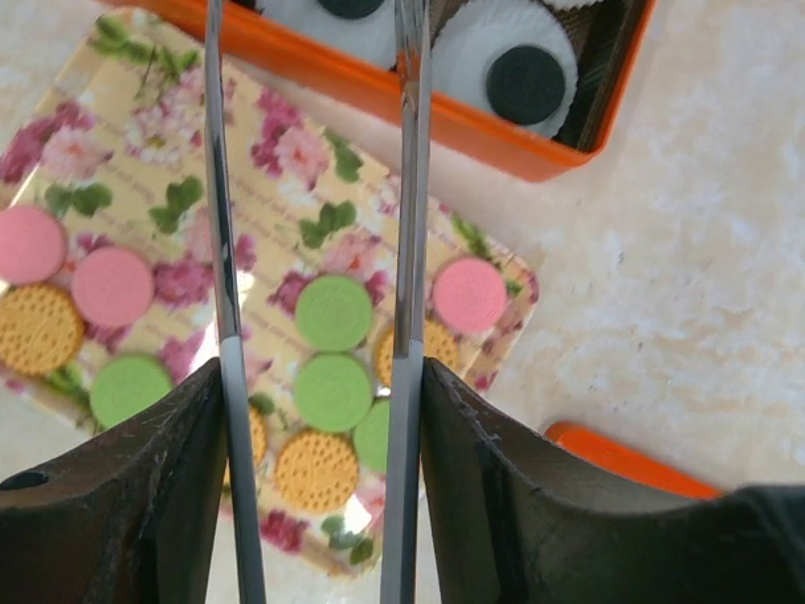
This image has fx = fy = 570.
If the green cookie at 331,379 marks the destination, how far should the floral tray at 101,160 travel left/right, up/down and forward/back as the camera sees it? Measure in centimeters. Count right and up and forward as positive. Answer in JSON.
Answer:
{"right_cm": 13.1, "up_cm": -12.4, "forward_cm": 0.2}
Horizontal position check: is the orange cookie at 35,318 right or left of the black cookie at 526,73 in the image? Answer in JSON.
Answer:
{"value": "left"}
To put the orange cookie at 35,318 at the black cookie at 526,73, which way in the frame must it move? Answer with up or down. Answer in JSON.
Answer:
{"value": "up"}
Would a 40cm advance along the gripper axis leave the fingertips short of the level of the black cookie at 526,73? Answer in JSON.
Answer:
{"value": false}
